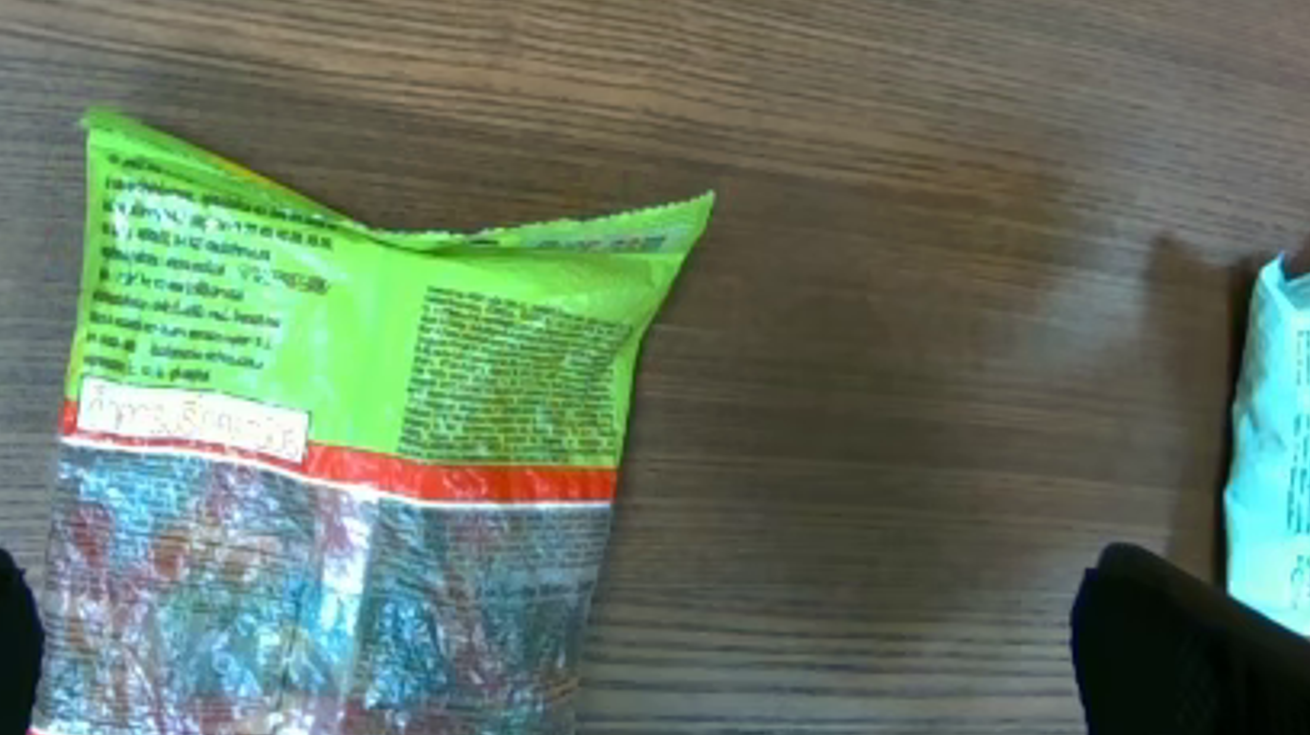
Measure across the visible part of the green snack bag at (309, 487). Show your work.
Actual size ≈ 12.7 cm
Opposite edges: (58, 461), (610, 520)
Size in pixels = √((610 − 58)² + (520 − 461)²) = 555 px
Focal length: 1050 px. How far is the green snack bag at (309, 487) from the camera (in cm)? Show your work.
Distance = focal length × actual size / size in pixels = 1050 × 12.7 / 555 = 24.0 cm
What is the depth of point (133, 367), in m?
0.23
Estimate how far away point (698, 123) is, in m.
0.28
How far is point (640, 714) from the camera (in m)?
0.28
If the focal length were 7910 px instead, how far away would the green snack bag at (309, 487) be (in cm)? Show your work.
Distance = focal length × actual size / size in pixels = 7910 × 12.7 / 555 = 181.0 cm
